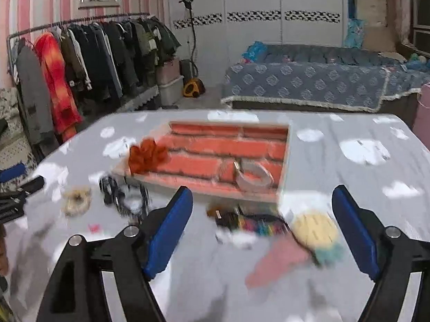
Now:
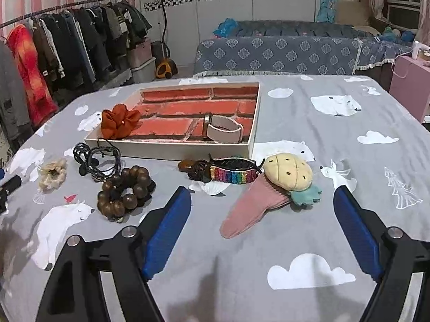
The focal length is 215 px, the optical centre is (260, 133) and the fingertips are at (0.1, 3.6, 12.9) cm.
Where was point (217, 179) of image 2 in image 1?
[244, 230]
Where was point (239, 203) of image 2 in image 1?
[265, 257]
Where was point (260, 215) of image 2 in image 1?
[285, 271]
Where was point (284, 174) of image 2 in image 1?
[311, 235]
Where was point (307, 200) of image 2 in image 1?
[329, 258]
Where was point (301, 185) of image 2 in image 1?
[326, 245]
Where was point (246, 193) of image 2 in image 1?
[273, 249]
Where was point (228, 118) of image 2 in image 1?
[257, 165]
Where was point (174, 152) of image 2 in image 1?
[202, 195]
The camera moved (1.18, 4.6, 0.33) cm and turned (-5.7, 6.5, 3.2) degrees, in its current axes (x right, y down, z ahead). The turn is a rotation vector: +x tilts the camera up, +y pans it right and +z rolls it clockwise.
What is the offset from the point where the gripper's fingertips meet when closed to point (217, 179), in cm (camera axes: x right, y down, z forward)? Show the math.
Match in image 1: (244, 230)
Lens distortion: too large to triangulate
Depth by eye ~ 27.2 cm
Right of the camera ~ -5.6 cm
Down from the camera ~ 5.9 cm
Offset = (right, down, depth) - fingertips = (-5.6, 5.9, 27.2) - (0.1, 3.6, 12.9) = (-5.7, 2.3, 14.3) cm
Is that point where the fingertips would close? no
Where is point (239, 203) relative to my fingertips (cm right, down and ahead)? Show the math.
Match in image 1: (265, 257)
Lens distortion: too large to triangulate
Depth by eye ~ 22.9 cm
Right of the camera ~ -2.3 cm
Down from the camera ~ 7.7 cm
Offset = (right, down, depth) - fingertips = (-2.3, 7.7, 22.9) - (0.1, 3.6, 12.9) = (-2.4, 4.1, 10.0) cm
Is that point where the fingertips would close? no
